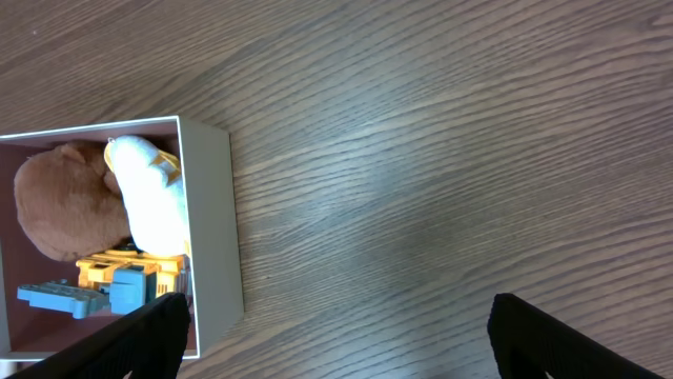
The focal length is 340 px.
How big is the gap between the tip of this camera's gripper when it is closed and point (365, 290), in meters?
0.258

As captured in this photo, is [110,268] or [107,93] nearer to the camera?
[110,268]

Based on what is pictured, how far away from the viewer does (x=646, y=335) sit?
0.308 meters

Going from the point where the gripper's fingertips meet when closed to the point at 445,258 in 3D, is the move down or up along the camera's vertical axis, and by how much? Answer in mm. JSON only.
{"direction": "down", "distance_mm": 33}

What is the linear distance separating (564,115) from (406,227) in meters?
0.179

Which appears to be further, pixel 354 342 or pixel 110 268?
pixel 354 342

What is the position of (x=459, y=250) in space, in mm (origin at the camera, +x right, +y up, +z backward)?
(121, -60, -328)

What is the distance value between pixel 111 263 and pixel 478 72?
38.8 centimetres

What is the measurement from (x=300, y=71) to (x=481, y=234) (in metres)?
0.240

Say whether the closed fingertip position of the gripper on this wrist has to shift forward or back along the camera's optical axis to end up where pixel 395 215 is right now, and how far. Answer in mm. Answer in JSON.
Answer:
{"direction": "forward", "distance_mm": 241}

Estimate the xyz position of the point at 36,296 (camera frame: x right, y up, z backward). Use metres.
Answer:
(-0.254, -0.092, -0.288)

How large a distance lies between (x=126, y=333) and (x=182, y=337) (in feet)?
0.086

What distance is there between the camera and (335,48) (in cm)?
34.1

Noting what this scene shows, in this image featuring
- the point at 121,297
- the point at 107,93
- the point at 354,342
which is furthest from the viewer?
the point at 107,93

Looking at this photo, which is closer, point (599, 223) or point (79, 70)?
point (599, 223)

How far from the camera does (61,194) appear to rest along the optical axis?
0.966 ft

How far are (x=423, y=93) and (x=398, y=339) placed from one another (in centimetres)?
24.4

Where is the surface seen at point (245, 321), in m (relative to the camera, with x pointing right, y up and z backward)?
(-0.093, -0.141, -0.360)

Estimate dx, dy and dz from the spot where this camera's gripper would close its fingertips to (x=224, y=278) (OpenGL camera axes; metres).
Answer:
(-0.101, -0.049, -0.221)

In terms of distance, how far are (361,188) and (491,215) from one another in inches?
4.98

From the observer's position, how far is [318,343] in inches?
13.76

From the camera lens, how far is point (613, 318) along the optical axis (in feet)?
1.020

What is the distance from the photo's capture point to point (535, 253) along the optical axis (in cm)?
31.9

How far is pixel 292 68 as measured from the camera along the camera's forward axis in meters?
0.347

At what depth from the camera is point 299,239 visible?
0.350m

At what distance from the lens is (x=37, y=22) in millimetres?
385

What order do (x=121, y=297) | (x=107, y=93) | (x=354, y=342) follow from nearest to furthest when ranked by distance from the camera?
(x=121, y=297), (x=354, y=342), (x=107, y=93)
